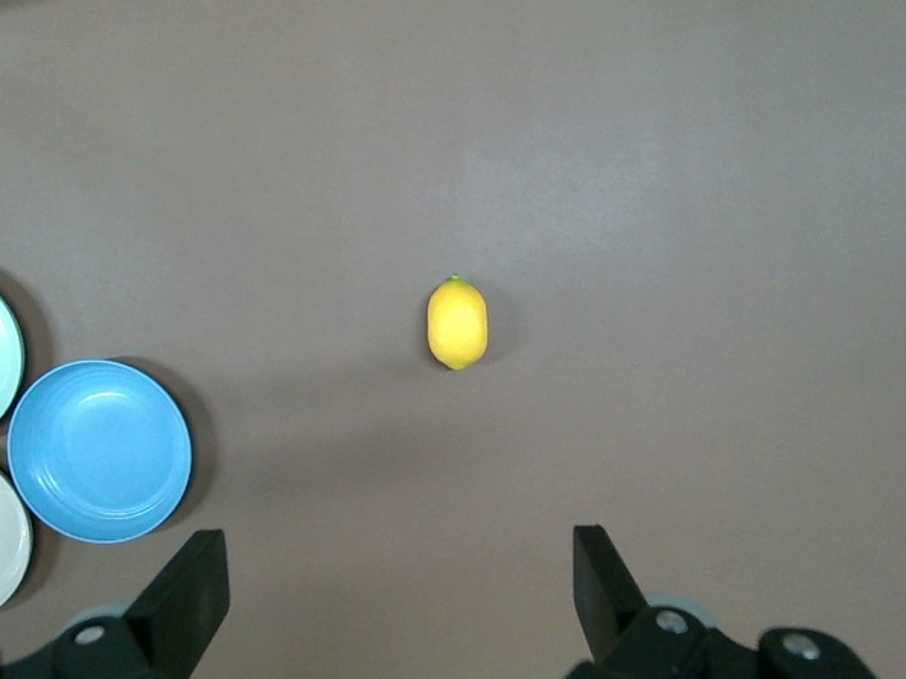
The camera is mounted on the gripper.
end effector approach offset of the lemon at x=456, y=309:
0.401 m
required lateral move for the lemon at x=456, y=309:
right
